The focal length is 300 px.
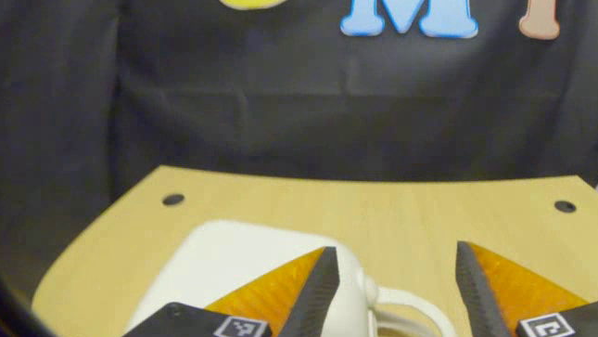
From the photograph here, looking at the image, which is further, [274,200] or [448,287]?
[274,200]

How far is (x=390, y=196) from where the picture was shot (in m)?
0.651

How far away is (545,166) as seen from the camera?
0.795 meters

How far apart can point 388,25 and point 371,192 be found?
1.864ft

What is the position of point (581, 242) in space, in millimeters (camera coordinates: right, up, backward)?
(512, -198, -361)

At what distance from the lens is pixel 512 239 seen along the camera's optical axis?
0.437 m

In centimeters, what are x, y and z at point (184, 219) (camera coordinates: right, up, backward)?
(-25.5, -12.8, -60.6)

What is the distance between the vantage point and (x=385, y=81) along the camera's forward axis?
84.6 centimetres

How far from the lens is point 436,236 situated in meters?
0.498

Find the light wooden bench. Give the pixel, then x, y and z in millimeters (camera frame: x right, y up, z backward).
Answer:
[398, 213], at (199, -109, -586)

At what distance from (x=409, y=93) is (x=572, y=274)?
29.04 inches

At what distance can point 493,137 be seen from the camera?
0.833 m

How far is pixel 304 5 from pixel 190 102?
1.767 feet

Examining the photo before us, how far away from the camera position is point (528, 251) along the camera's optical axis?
39.6 cm

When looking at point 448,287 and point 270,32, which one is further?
point 270,32

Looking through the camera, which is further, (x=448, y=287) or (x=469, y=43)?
(x=469, y=43)

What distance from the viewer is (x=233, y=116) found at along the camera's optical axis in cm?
98.9

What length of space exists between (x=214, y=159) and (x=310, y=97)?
44.0 cm
